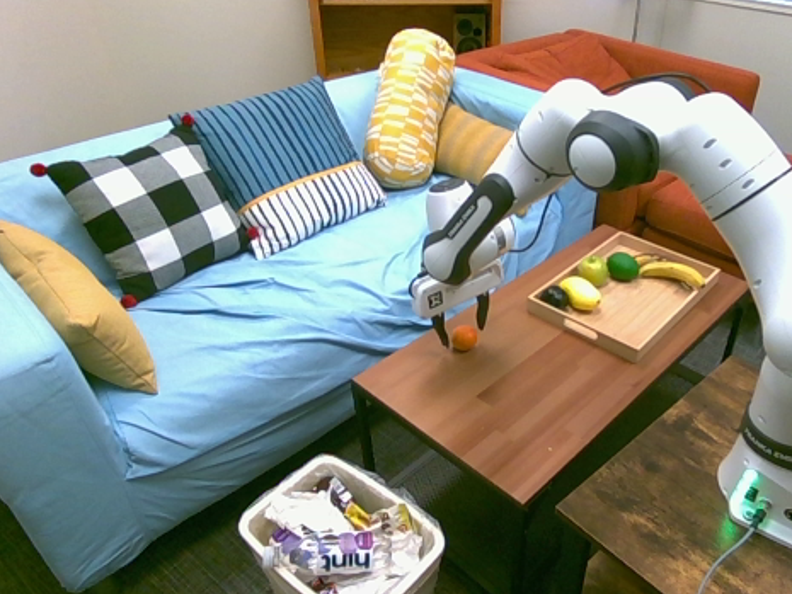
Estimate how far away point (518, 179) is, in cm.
100.0
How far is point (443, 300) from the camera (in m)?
1.313
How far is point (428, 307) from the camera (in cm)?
129.8
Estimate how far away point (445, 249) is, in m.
1.111
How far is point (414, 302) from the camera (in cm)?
129.5
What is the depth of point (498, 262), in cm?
134.3
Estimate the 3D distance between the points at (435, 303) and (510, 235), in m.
0.218
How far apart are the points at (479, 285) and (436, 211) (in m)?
0.205
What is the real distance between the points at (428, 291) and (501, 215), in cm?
30.9
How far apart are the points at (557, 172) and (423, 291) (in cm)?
40.3
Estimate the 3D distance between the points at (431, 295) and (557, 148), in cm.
44.7
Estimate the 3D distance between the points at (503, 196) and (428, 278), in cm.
33.0
